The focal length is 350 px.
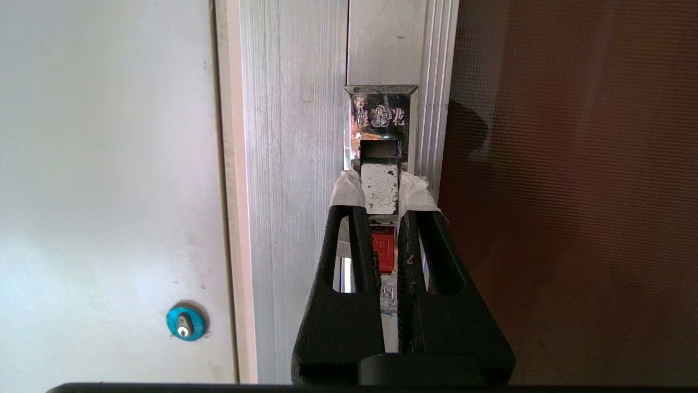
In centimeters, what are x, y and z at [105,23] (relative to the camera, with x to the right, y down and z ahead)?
(-22.6, -16.2, 32.2)

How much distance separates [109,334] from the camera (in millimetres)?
426

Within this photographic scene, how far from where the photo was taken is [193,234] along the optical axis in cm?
37.6

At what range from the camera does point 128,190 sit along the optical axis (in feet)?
1.212

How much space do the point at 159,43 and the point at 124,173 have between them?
5.44 inches

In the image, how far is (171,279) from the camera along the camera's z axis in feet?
1.296

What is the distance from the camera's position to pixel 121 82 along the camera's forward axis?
0.337 m

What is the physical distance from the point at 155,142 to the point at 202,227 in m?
0.097

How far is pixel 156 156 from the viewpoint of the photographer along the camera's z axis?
35.6cm

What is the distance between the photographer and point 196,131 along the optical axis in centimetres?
34.2

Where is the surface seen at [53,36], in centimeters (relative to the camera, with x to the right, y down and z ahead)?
(-28.1, -15.3, 33.0)

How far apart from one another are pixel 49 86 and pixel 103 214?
0.136 meters

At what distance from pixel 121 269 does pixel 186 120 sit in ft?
0.641

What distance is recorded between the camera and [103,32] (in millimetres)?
324
